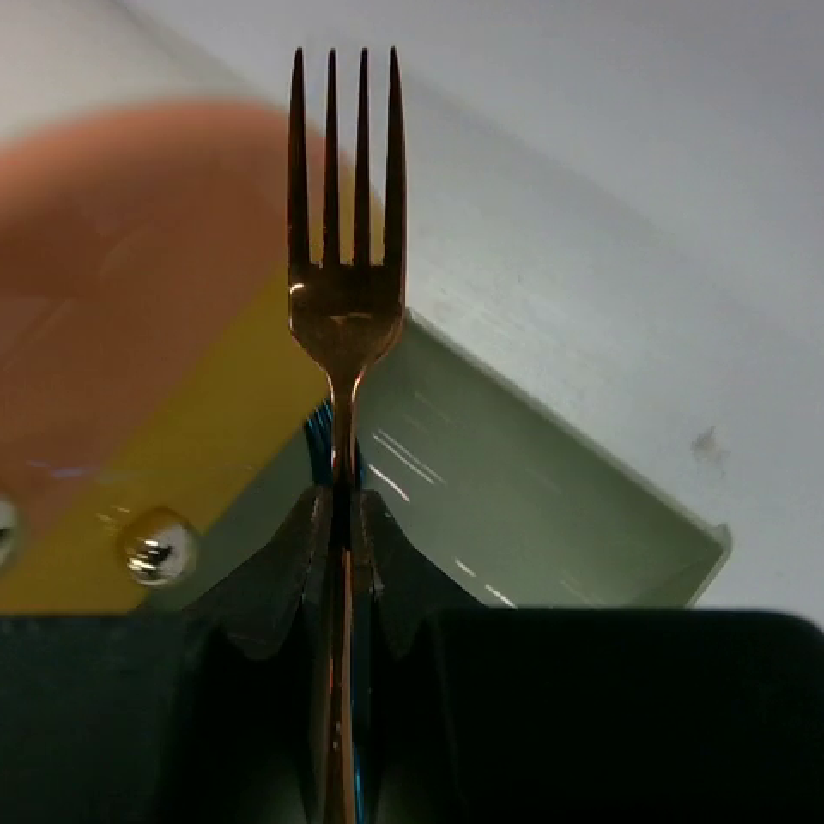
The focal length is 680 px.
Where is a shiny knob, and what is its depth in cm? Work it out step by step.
Pixel: (158, 545)
Endpoints: (125, 565), (192, 531)
Size in pixels = √((192 − 125)² + (565 − 531)²) = 75 px
Physical size ≈ 2.1 cm
Distance from the camera = focal length × physical size ÷ size in pixels = 680 × 2.1 ÷ 75 = 19.0 cm
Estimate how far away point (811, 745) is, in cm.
3.0
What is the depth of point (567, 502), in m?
0.287
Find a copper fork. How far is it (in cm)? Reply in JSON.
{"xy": [344, 301], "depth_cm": 13.4}
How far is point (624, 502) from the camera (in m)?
0.262
